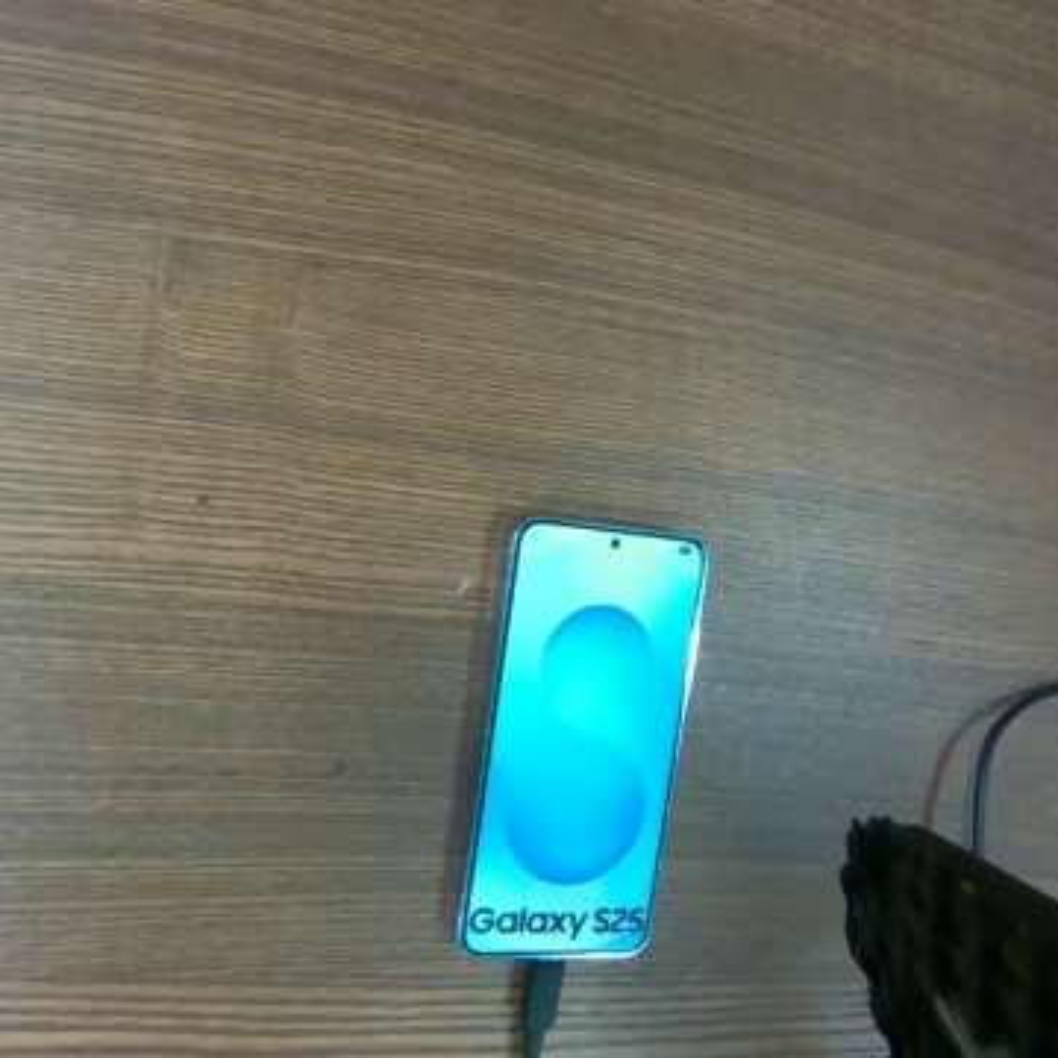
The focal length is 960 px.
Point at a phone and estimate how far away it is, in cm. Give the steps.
Location: (601, 618)
Edges: (556, 956), (613, 527)
Size in pixels = √((613 − 556)² + (956 − 527)²) = 433 px
Real size ≈ 14.5 cm
Distance = focal length × real size / size in pixels = 960 × 14.5 / 433 = 32.1 cm
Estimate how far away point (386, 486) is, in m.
0.298
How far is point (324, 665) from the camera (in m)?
0.297
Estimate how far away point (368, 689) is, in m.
0.301
